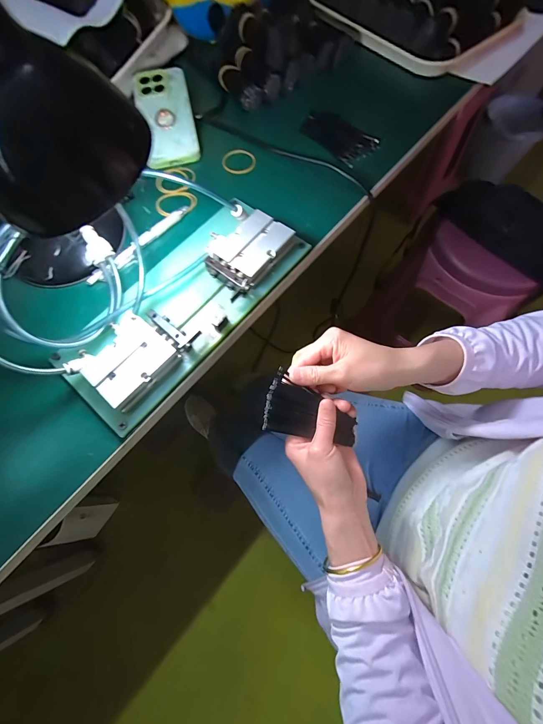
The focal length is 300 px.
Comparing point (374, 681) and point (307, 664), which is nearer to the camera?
point (374, 681)

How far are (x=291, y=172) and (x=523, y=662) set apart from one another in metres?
0.49

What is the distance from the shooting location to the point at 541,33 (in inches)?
19.18

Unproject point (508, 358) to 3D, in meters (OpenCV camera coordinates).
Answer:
(0.230, -0.003, 0.294)

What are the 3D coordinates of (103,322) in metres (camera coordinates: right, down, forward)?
(-0.169, -0.039, 0.306)

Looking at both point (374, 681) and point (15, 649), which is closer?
point (374, 681)

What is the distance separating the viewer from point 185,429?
1037 mm

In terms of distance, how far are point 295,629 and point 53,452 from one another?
86.1 centimetres

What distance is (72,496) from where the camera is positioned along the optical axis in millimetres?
270

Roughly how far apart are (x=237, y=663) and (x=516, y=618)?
84.0cm

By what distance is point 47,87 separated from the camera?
0.16m

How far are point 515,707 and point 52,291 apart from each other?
481 mm

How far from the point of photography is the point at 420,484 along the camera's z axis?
14.42 inches

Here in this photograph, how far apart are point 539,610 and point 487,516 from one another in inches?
2.60

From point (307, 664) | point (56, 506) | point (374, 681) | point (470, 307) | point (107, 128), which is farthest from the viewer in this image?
point (307, 664)

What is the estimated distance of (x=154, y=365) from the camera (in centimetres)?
28.3

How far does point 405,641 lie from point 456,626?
8.7 cm

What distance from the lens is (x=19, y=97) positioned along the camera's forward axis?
160 millimetres

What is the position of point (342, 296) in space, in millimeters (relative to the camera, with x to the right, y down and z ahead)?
(230, -213, 986)

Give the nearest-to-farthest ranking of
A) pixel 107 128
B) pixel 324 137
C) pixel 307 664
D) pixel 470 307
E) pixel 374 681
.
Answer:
pixel 107 128 → pixel 374 681 → pixel 324 137 → pixel 470 307 → pixel 307 664

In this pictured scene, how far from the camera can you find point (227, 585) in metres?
0.84

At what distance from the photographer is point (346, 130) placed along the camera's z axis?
1.348 ft
